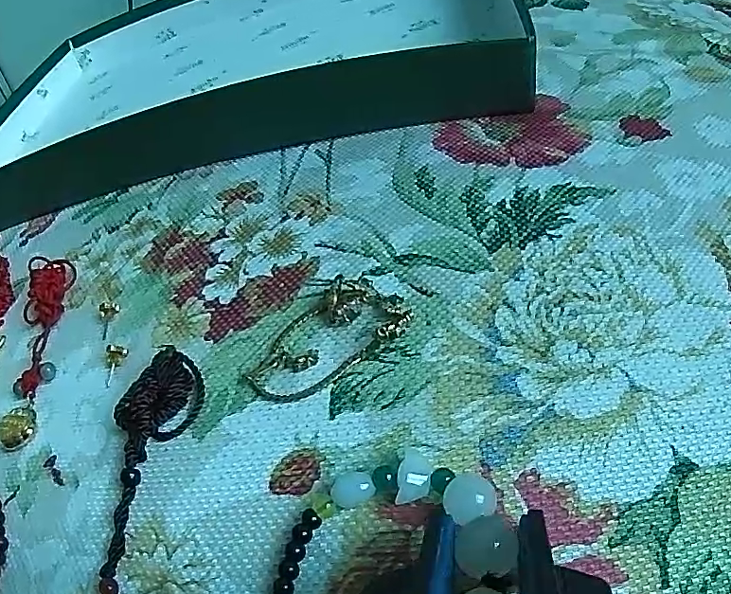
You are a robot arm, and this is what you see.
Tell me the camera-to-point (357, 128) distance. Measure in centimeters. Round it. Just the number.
24
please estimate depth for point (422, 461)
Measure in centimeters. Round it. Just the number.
14
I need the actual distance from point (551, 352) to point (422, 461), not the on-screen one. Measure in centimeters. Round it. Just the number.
5
